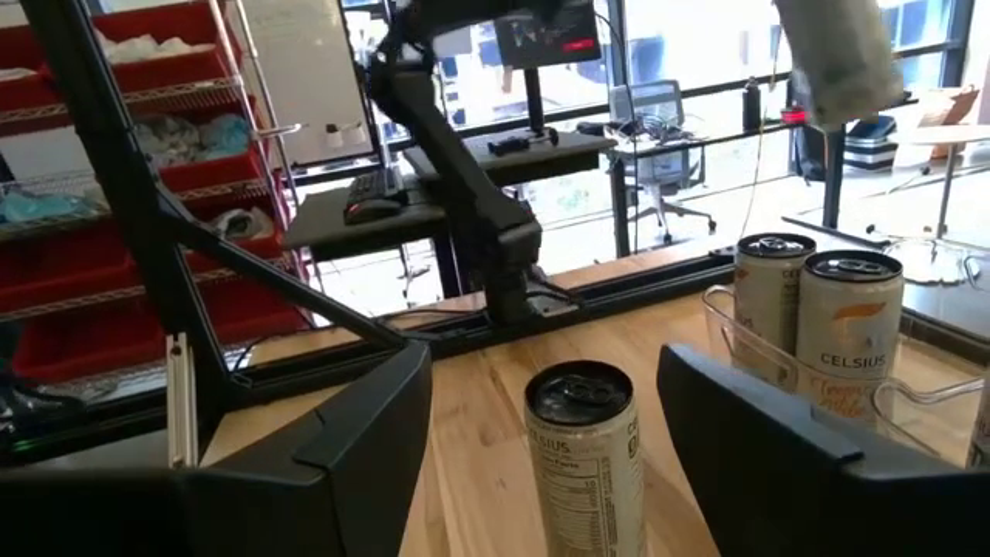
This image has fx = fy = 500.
Taken left-right from the claw, the soda can @ (771, 254) is located 18.5 centimeters to the right.
For the fingertips to be even with the soda can @ (771, 254), the arm must advance 25.7 centimeters.
